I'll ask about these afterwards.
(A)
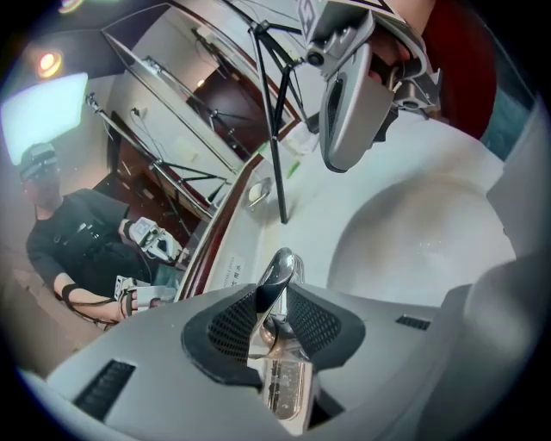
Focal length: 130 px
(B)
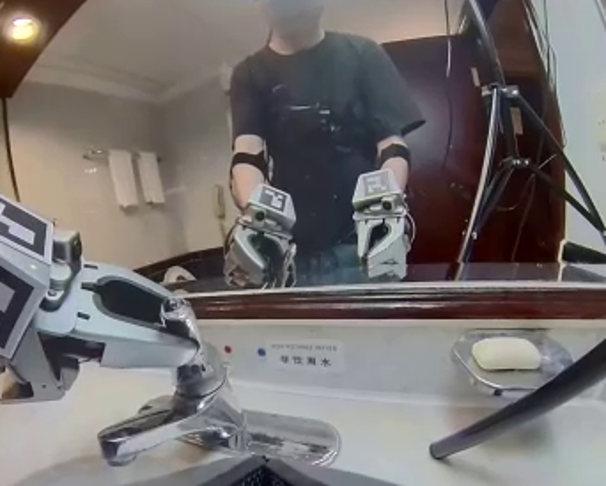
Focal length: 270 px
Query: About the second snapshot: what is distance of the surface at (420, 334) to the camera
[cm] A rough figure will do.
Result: 25
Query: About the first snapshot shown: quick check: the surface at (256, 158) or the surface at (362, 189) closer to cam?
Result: surface at (362, 189)
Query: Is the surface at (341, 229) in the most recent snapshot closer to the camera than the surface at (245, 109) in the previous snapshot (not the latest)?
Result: No
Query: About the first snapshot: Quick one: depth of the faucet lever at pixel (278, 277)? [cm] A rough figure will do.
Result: 11
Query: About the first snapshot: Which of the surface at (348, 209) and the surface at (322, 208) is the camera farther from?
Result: surface at (322, 208)
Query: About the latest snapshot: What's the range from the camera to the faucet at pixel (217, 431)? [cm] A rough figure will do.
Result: 22
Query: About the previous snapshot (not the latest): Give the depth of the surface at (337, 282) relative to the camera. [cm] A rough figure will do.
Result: 17
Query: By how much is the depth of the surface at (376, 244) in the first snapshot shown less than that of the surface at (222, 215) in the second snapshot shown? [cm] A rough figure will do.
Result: 173
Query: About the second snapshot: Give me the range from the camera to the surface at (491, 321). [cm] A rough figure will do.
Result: 23
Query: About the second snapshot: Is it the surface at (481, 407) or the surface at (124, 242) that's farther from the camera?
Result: surface at (124, 242)
